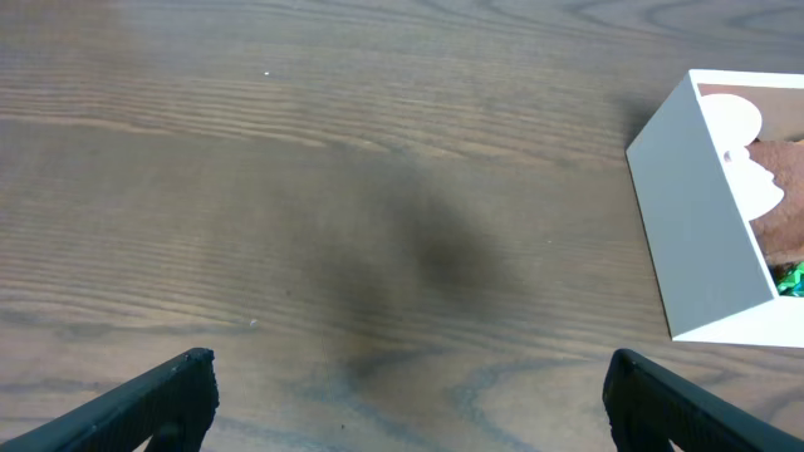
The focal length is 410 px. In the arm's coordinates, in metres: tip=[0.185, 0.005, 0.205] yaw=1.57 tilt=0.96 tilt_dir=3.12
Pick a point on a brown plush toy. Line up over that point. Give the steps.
Brown plush toy: at (776, 226)
Where the gripper would land: (395, 424)
Gap right in the picture ≈ 0.270 m
Gap up in the picture ≈ 0.124 m
Picture right, in the arm's axes = (cos(yaw), sin(yaw)) = (cos(1.57), sin(1.57)) = (0.001, 1.000)
Picture up, in the arm's axes = (-sin(yaw), cos(yaw)) = (-1.000, 0.001)
Move = gap right * picture right + gap up * picture up = 0.270 * (0.001, 1.000) + 0.124 * (-1.000, 0.001) = (-0.124, 0.270) m
New position = tip + move = (0.185, 0.005) + (-0.124, 0.270) = (0.061, 0.275) m
Length of the move = sqrt((-0.124)^2 + 0.270^2) = 0.297 m
Lined up already (within 0.02 m)? 0.297 >= 0.02, so no
